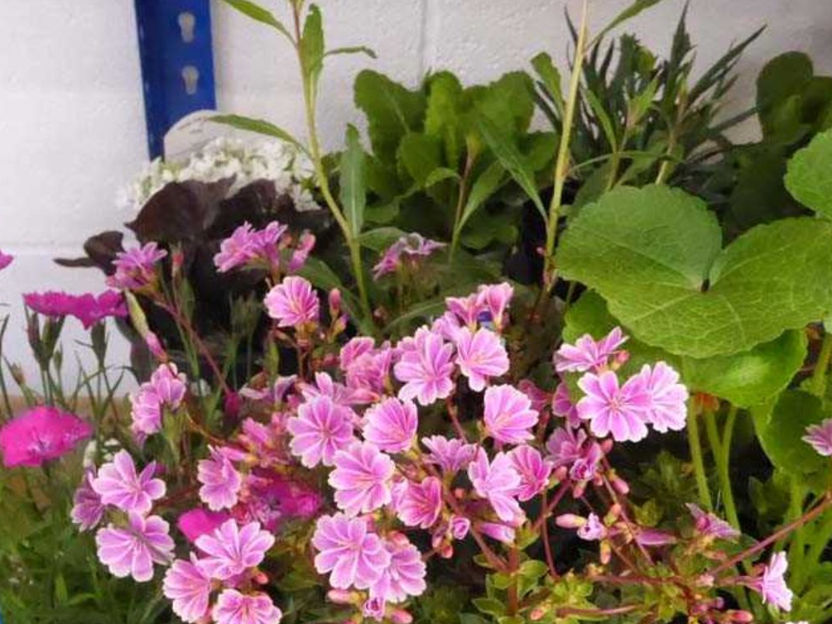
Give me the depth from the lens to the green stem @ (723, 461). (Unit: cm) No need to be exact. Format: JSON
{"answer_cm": 64}
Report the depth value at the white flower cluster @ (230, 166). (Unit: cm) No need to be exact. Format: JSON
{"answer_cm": 81}
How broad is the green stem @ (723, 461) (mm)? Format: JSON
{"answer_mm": 7}
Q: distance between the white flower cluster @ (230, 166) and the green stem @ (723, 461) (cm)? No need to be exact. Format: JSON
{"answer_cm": 34}
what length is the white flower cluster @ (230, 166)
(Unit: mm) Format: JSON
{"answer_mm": 113}
